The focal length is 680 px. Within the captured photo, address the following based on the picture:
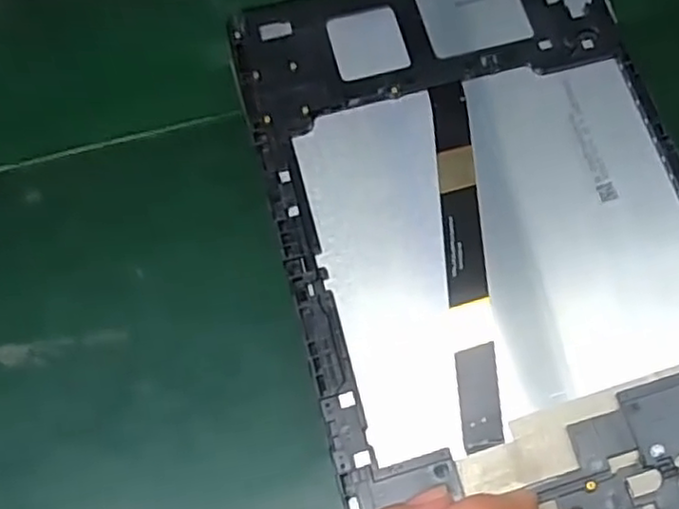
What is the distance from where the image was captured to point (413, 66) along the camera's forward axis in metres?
0.279

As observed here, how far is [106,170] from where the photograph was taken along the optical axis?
0.318 m

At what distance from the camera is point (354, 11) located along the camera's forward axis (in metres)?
0.296

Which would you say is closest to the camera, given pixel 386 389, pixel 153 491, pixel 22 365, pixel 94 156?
pixel 386 389

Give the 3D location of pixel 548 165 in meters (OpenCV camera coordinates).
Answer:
(0.080, -0.034, 0.250)

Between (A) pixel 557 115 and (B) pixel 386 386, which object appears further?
(A) pixel 557 115

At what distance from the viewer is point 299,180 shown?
0.267 metres

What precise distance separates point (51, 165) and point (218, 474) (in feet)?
0.494

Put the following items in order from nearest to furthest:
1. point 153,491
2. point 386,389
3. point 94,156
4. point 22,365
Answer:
point 386,389 < point 153,491 < point 22,365 < point 94,156

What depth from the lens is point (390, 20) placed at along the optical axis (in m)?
0.291

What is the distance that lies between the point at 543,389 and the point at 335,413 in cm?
7.0

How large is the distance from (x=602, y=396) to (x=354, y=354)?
3.37 inches

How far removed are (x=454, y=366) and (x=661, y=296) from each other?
0.079 m

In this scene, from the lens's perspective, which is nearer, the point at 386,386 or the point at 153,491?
the point at 386,386

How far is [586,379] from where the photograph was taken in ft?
0.710

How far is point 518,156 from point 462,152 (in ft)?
0.070

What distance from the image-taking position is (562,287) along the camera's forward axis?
0.232 m

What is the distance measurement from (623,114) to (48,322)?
233 mm

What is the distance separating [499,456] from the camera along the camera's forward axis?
20.7 cm

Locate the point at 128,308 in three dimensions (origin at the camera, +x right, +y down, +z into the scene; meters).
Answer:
(-0.075, 0.022, 0.287)

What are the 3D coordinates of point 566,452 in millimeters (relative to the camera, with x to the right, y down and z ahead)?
(73, 64, 203)

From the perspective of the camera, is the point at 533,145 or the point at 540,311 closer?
the point at 540,311

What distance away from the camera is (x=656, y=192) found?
236 millimetres
